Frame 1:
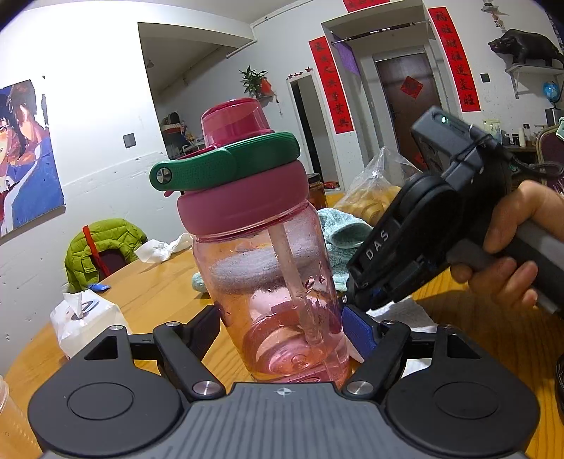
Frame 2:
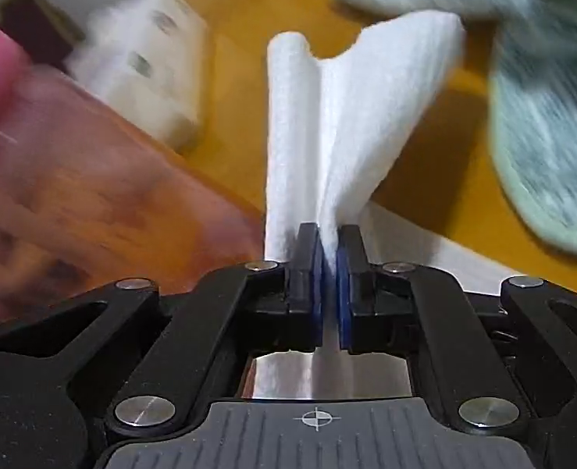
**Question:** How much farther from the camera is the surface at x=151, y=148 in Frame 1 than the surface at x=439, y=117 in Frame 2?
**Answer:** 148.8 cm

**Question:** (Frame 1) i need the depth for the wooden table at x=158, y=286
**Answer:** 43.7 cm

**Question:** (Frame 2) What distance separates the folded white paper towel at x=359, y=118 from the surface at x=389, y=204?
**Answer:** 7.1 cm

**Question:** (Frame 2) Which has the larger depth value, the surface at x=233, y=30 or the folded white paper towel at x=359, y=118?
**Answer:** the surface at x=233, y=30

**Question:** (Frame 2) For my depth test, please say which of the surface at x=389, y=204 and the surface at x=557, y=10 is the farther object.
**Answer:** the surface at x=389, y=204

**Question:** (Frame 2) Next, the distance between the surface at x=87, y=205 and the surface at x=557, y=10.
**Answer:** 13.8 cm

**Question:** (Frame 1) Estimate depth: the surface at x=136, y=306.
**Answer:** 37.7 cm

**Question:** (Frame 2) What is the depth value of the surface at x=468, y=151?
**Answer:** 19.6 cm

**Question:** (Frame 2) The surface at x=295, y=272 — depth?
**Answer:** 10.9 cm

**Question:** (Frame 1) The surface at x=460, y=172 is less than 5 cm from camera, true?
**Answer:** no

